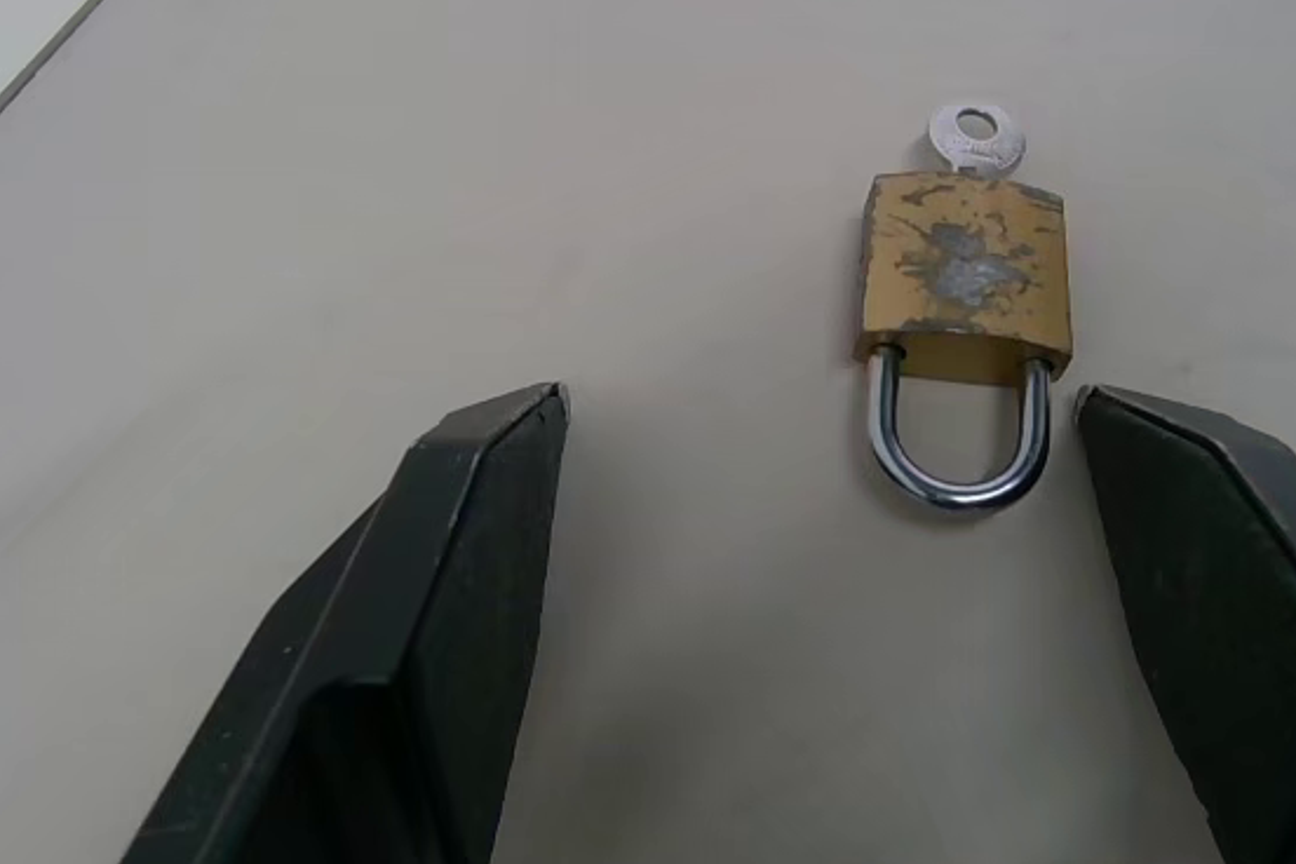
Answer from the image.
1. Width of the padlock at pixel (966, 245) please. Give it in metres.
0.022 m
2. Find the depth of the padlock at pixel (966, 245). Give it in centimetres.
10.2 cm
